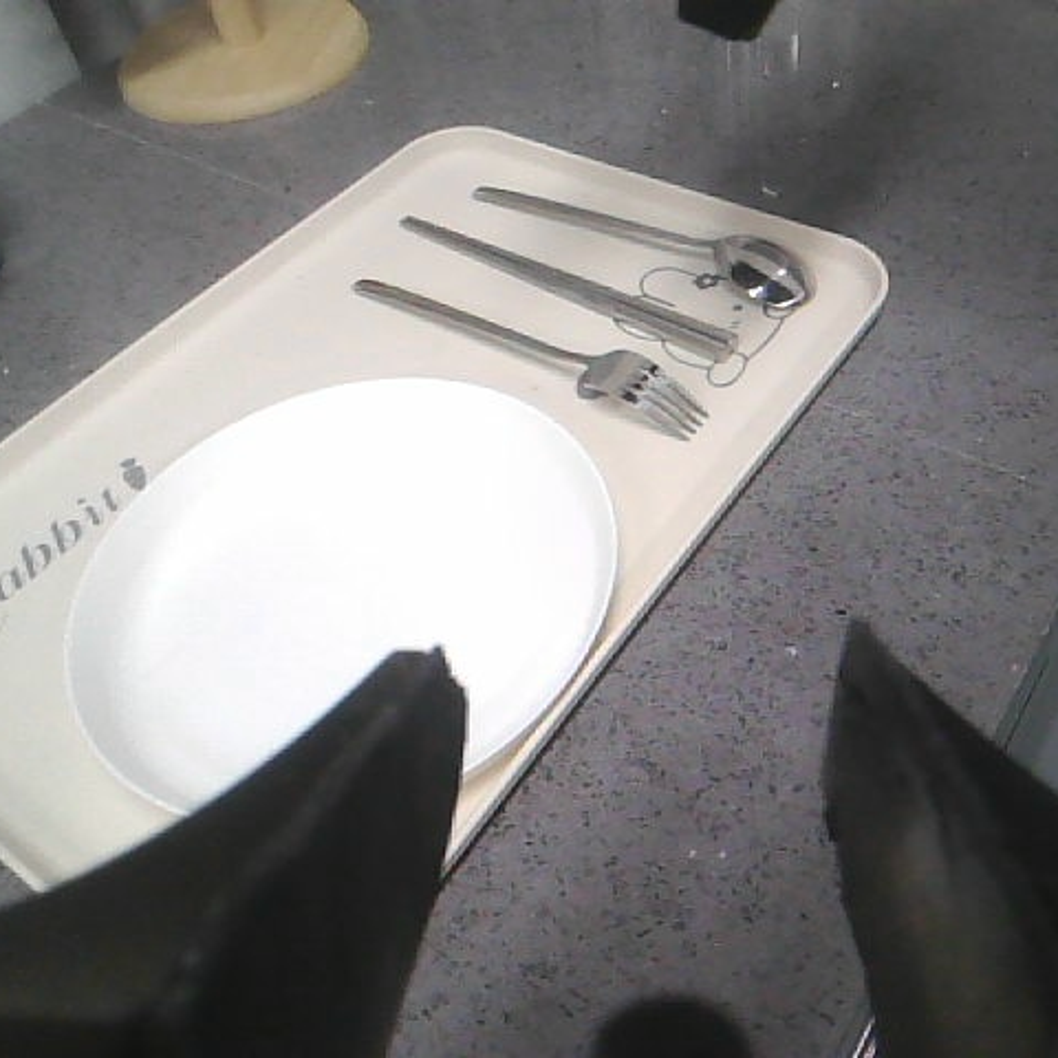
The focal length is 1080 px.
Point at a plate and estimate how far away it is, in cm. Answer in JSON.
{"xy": [358, 523], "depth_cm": 39.9}
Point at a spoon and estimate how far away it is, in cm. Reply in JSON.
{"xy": [759, 270], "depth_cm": 47.3}
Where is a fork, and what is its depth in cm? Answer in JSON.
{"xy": [622, 375], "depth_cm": 44.0}
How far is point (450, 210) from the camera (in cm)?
53.3
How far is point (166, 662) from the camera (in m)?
0.36
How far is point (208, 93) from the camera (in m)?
0.62
